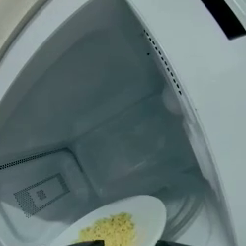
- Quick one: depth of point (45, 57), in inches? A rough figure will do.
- 4in
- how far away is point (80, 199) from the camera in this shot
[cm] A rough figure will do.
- 34cm
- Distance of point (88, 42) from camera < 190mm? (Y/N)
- Y
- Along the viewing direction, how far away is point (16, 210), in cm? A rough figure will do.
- 20cm
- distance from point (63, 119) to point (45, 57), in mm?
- 145mm
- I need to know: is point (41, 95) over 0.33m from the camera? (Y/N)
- N
